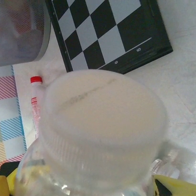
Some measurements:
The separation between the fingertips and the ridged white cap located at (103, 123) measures 1.5 inches.
